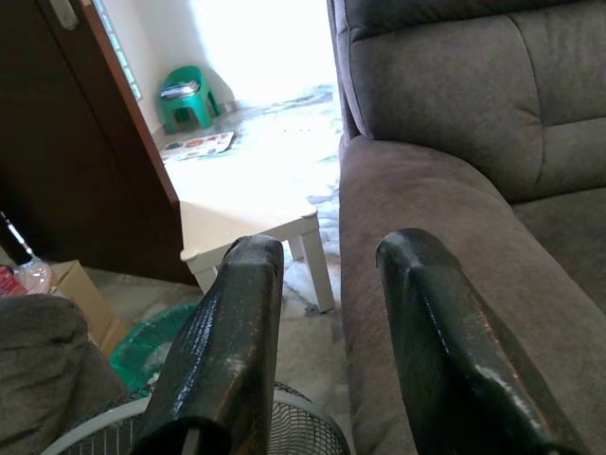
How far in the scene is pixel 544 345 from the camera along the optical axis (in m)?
0.314

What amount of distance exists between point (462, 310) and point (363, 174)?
0.598 metres

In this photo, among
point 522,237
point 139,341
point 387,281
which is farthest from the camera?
point 139,341

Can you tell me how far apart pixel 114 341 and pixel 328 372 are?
0.518 m

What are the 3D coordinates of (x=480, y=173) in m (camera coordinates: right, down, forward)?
(0.306, -0.093, 0.668)

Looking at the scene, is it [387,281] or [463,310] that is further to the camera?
[387,281]

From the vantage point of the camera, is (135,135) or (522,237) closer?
(522,237)

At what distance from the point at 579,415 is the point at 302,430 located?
25.8cm

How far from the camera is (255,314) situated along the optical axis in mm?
64

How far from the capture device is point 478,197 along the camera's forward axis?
0.549 metres

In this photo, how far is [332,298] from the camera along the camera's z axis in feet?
3.651

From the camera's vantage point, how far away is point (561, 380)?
0.289m

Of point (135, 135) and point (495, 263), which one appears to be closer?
point (495, 263)

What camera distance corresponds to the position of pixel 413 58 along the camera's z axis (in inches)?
25.86

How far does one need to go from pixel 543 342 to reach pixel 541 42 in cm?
55.7

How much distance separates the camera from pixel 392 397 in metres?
0.306

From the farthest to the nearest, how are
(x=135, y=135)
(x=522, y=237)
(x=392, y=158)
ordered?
(x=135, y=135) > (x=392, y=158) > (x=522, y=237)

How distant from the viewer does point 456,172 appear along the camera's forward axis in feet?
2.025

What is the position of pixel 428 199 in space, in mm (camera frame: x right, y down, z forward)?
(169, -38, 527)

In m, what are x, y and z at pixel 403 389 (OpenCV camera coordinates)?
(0.022, 0.036, 0.086)

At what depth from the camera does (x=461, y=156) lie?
0.682 m

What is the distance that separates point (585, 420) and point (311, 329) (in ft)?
2.766

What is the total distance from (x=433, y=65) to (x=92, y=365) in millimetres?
708
